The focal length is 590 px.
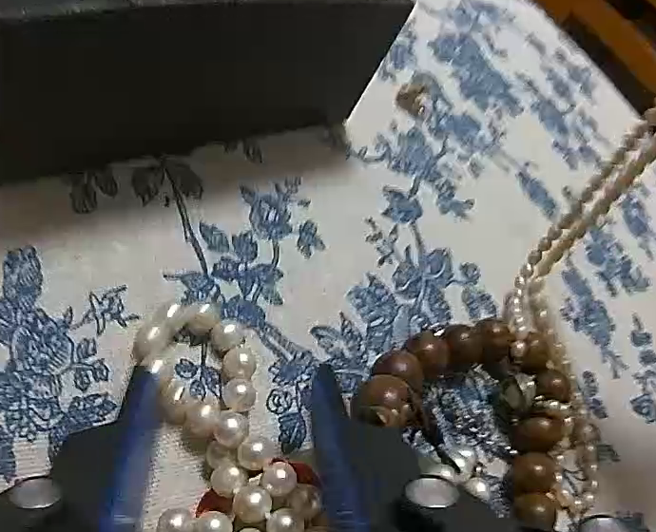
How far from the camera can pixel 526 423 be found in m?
0.159

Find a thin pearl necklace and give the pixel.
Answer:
(607,180)

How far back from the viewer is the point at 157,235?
0.152m

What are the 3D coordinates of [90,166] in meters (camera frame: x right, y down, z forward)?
(-0.066, -0.028, 0.153)

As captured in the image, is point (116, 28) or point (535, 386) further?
point (535, 386)

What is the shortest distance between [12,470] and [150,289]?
5.8 centimetres

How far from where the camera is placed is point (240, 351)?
0.140 m

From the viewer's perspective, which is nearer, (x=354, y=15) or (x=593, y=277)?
(x=354, y=15)

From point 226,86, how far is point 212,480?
0.342ft

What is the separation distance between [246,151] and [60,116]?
2.64 inches

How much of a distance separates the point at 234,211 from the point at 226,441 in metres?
0.071

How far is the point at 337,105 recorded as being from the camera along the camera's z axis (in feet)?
0.647

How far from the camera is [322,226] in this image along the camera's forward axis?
0.180m

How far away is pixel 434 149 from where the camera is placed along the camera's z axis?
22.7 cm

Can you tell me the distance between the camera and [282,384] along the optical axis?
14.4 centimetres

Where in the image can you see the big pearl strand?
(237, 503)

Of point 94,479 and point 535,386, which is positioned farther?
point 535,386

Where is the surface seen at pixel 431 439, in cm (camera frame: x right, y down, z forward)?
(2.6, 4.2, 13.8)

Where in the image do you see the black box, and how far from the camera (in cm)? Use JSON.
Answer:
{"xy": [161, 19], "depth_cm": 12.1}

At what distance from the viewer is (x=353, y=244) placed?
180mm
